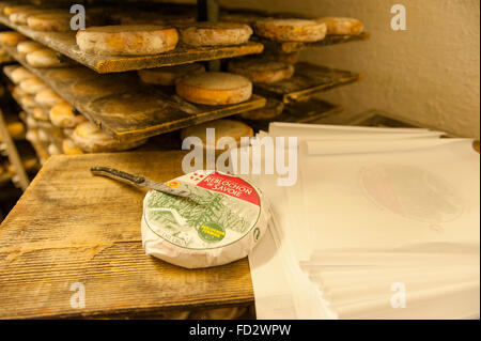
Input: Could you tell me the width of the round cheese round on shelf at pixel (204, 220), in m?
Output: approximately 0.135 metres
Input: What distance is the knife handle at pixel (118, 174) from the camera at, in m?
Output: approximately 0.483 metres
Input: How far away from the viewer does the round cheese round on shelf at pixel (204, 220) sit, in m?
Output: approximately 0.383 metres
